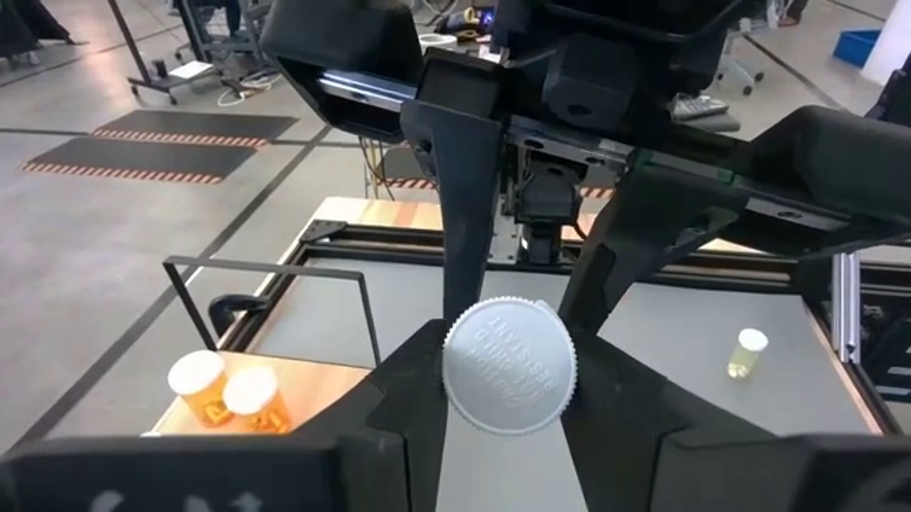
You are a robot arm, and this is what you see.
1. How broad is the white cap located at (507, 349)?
2.5 cm
